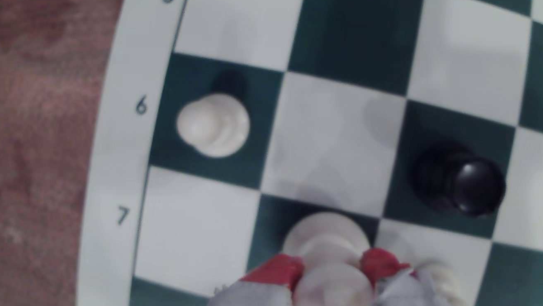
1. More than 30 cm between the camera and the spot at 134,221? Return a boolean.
false
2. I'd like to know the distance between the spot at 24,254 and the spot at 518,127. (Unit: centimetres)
roughly 17.7 cm
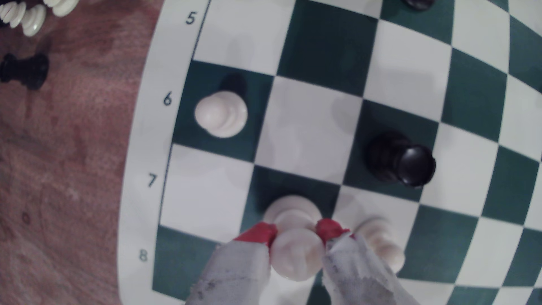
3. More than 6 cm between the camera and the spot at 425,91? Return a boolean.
true
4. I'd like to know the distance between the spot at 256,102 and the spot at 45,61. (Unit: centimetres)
roughly 12.2 cm
